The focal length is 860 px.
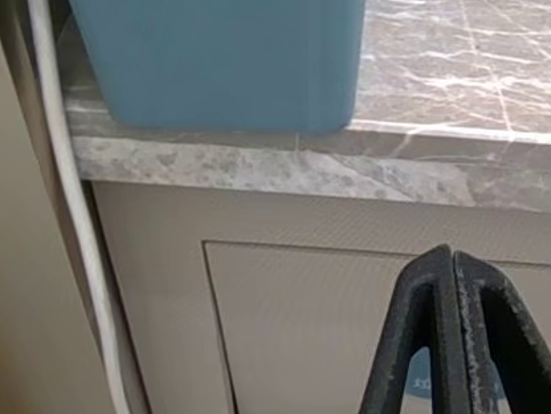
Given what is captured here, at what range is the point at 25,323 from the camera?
45.3 cm

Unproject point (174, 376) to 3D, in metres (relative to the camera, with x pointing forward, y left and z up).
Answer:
(0.558, 0.065, -0.110)

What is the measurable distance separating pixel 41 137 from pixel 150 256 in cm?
12.3

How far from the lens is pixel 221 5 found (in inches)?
11.99

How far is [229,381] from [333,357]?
7.6cm

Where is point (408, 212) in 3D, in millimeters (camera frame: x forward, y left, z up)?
(422, -65, -4)

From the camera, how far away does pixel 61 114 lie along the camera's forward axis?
363mm

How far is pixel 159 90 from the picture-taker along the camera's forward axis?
336 mm

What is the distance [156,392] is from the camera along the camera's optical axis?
0.573 meters

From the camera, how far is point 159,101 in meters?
0.340

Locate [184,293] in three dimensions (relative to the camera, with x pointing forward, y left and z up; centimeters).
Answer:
(49.5, 5.1, -5.0)

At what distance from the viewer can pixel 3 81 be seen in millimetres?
345

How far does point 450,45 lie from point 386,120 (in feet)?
0.173

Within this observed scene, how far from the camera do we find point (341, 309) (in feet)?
1.627

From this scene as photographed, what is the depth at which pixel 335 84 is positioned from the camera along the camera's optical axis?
1.068 feet
